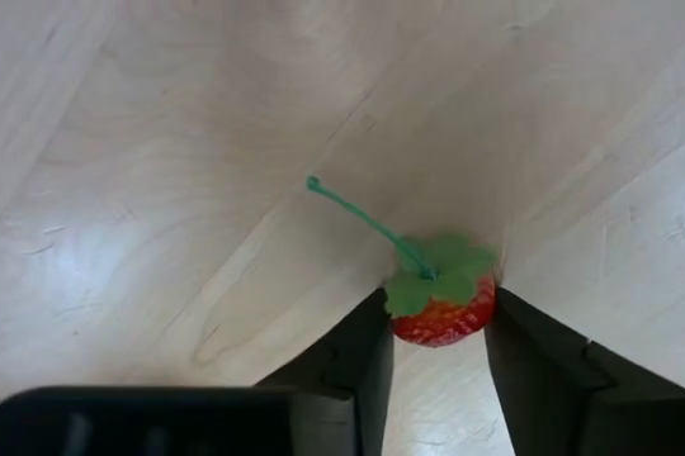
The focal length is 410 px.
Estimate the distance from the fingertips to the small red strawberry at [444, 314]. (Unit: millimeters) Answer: I estimate 15 millimeters.
